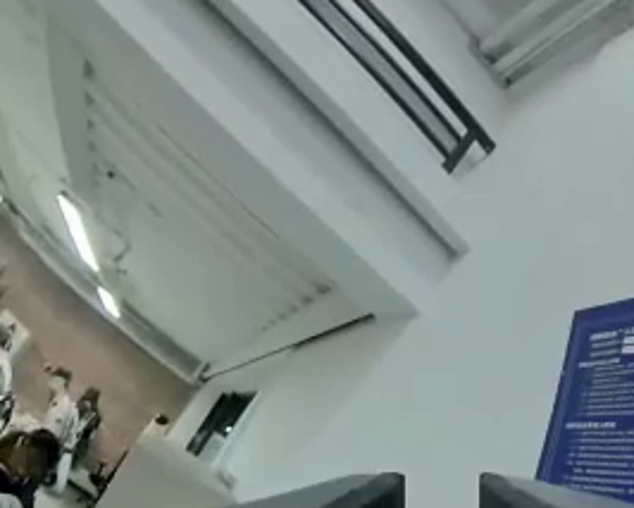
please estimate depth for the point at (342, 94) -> 117 cm
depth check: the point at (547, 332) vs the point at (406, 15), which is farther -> the point at (406, 15)
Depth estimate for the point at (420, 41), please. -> 224 cm
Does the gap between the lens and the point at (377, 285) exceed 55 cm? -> yes
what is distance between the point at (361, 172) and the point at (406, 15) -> 177 cm
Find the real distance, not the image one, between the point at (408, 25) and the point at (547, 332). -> 239 cm
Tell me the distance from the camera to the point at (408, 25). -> 224 cm
